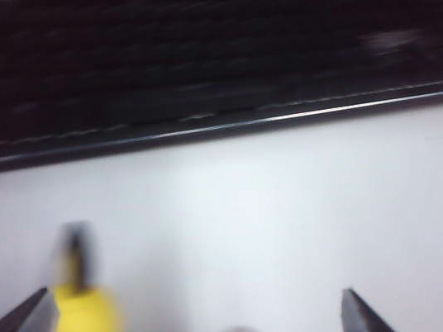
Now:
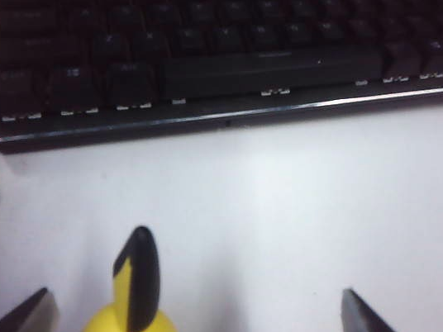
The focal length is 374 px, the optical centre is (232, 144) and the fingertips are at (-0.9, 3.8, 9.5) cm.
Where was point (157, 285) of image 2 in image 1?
[96, 263]
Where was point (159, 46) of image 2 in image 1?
[93, 84]
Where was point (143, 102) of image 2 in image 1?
[82, 129]
